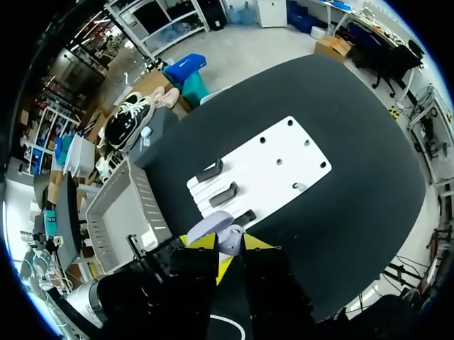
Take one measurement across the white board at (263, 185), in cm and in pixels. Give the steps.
True size ≈ 15.8 cm
Endpoints: (238, 147), (278, 208)
Size in pixels = √((278 - 238)² + (208 - 147)²) = 73 px
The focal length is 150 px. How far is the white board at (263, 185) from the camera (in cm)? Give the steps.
Depth = focal length · true size / size in pixels = 150 · 15.8 / 73 = 32.5 cm
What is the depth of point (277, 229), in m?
0.29
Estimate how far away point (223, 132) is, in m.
0.36
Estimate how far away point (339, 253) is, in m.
0.24
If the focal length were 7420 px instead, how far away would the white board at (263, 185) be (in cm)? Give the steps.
Depth = focal length · true size / size in pixels = 7420 · 15.8 / 73 = 1606.0 cm
